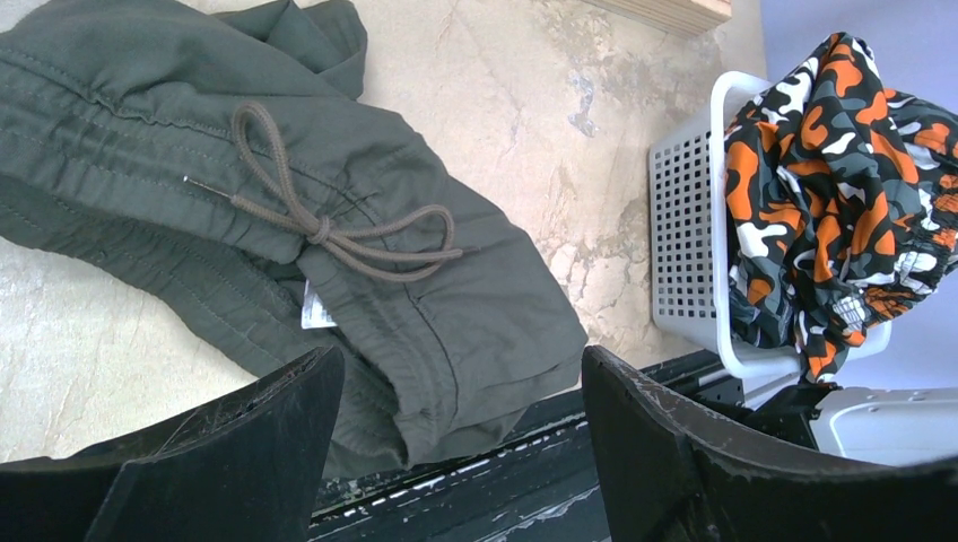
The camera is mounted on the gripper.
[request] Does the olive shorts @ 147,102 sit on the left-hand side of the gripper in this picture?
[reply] Yes.
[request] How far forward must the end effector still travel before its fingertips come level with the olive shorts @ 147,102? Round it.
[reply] Around 12 cm.
